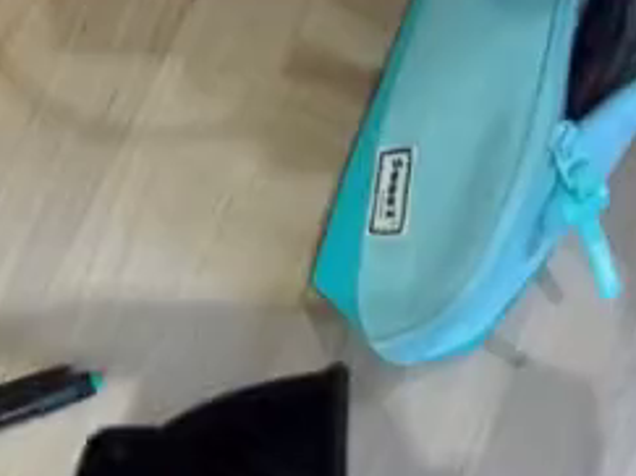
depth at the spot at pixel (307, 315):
38.9 cm
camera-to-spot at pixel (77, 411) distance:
37.2 cm
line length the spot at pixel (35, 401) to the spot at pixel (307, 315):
11.1 cm
